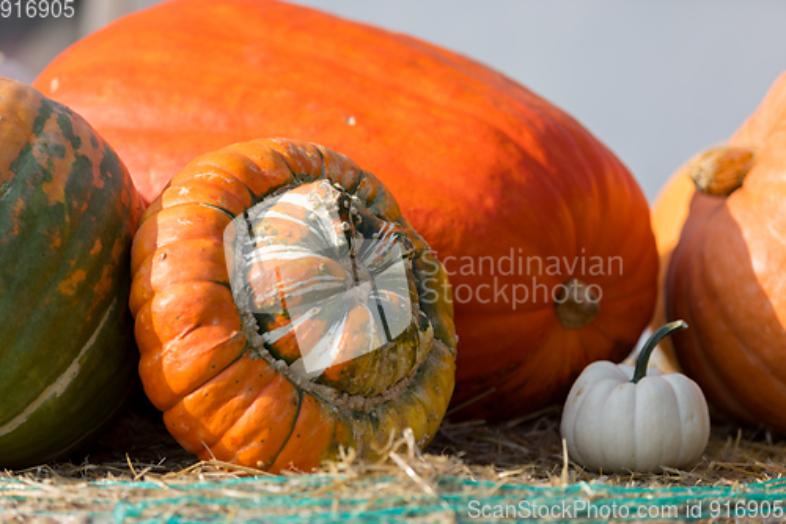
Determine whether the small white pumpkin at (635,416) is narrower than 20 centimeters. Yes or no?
yes
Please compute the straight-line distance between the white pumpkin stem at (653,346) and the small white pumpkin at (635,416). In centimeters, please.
5.0 centimeters
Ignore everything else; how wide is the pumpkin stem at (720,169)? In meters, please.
0.033 meters
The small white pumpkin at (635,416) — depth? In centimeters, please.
58.4 centimeters
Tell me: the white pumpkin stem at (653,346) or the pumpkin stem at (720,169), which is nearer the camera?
the white pumpkin stem
